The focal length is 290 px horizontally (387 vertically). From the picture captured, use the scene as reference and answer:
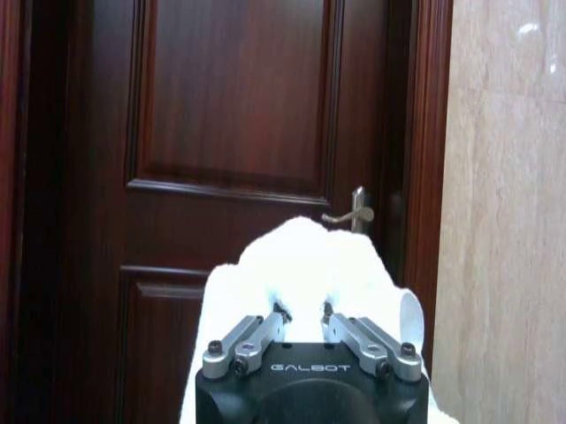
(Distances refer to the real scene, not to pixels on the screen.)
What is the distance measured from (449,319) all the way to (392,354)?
0.571 meters

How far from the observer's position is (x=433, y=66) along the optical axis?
577 mm

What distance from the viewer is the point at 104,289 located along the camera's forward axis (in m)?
0.604

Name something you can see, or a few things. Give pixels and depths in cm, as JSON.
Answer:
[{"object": "cloth", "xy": [309, 292], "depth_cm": 18.8}]

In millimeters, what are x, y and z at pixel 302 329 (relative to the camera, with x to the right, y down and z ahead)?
(10, 53, 176)

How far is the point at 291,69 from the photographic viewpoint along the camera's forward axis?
0.659m

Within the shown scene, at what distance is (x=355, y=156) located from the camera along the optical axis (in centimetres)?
67.6

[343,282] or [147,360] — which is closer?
[343,282]

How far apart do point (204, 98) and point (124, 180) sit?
21.6 centimetres

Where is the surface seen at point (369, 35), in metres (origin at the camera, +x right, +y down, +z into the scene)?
(0.196, -0.315, 0.677)

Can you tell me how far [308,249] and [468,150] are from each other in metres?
0.562

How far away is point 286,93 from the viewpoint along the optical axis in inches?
25.90

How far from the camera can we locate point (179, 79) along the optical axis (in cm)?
62.7

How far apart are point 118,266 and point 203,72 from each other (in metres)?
0.362

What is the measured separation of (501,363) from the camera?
623 mm

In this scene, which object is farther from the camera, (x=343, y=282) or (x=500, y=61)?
(x=500, y=61)

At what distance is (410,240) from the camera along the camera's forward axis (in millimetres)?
580

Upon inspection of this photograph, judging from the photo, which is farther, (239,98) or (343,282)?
(239,98)
